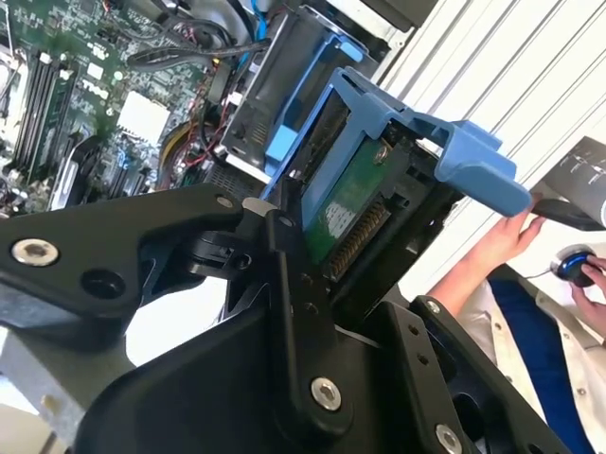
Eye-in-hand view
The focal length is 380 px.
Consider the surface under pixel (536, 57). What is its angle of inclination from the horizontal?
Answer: 0°
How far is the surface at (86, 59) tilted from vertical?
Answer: 87°
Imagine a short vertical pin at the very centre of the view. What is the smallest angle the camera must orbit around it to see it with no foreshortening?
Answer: 58°
